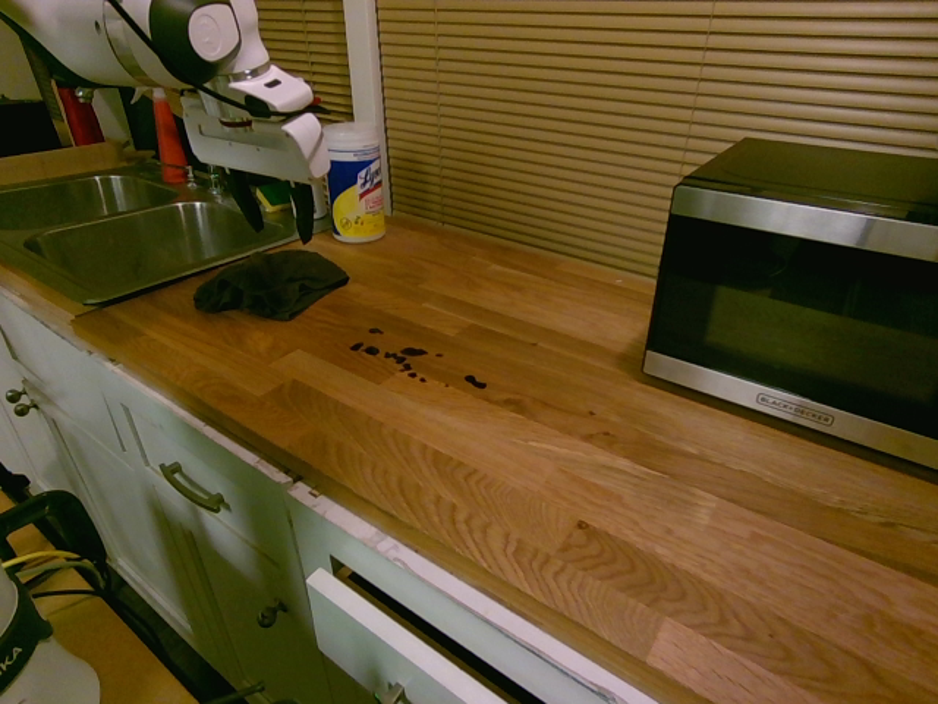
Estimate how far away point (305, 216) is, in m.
0.737
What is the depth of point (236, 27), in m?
0.570
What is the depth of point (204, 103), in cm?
64.5
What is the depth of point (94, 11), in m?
0.510
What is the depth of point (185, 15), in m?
0.511
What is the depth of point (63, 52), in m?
0.537
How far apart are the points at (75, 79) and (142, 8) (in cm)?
13.1
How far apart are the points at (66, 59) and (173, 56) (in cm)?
11.5
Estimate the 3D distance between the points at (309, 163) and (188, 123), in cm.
18.8
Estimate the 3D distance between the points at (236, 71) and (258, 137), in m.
0.077
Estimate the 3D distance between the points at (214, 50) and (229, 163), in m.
0.194
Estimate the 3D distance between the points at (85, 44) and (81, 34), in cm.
0.8
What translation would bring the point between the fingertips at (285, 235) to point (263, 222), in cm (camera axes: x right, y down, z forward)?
-3.4, -2.1, 1.2
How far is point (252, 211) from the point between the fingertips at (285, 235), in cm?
5.1
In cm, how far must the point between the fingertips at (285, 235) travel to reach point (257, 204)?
5.4
